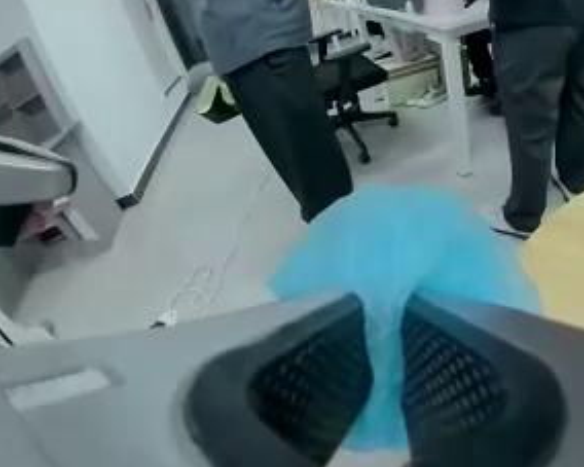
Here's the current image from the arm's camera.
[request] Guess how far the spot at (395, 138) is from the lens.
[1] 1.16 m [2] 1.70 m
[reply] [2]
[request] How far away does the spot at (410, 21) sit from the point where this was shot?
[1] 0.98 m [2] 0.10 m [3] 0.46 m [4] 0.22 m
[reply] [1]
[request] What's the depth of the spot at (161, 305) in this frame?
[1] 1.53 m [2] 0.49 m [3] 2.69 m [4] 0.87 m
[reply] [1]
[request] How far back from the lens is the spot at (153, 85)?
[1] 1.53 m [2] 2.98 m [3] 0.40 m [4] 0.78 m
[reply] [2]
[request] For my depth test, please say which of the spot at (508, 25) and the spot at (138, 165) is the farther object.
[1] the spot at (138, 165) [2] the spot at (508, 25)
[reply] [1]
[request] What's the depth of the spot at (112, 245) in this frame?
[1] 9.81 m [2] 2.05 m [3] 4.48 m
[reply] [2]
